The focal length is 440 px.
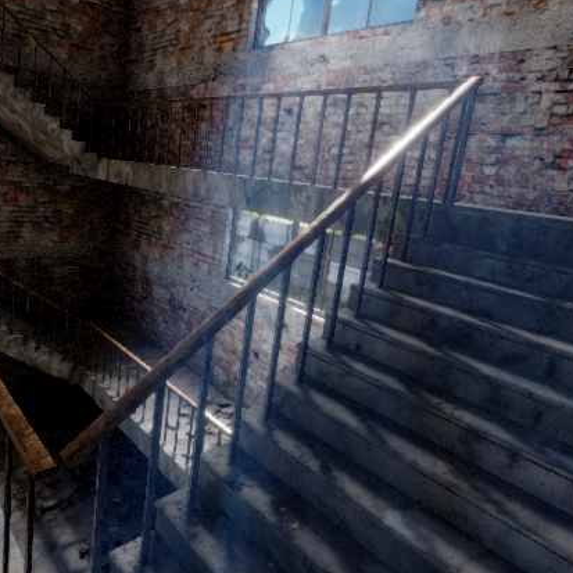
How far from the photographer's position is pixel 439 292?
2.50m

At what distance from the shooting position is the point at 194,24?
22.9ft

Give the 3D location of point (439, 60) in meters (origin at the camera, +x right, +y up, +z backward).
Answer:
(1.51, 2.30, -4.54)

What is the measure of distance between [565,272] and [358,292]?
0.96 metres

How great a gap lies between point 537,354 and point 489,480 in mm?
599

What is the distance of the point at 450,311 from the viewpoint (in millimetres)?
2323

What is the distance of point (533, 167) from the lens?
4.13m

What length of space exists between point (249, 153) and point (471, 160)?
3.14 metres

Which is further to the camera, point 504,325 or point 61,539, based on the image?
point 61,539

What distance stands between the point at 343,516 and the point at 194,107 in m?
6.88

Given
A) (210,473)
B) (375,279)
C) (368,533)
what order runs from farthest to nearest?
1. (375,279)
2. (210,473)
3. (368,533)

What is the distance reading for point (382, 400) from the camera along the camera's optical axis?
82.4 inches

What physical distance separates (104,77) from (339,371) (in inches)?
337

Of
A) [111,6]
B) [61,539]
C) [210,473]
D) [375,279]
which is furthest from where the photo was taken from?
[111,6]

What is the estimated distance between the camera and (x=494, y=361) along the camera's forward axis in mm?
2152

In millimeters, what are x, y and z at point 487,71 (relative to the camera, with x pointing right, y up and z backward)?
(1855, 2033, -4271)

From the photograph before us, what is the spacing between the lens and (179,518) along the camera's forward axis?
186 cm

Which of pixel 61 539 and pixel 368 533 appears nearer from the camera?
pixel 368 533

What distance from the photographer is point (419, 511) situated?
5.75 ft

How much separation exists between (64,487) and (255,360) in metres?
3.85

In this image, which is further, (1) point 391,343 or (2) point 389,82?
(2) point 389,82

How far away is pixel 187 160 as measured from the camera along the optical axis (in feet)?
24.3

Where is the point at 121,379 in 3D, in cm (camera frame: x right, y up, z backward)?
(-273, -150, -712)
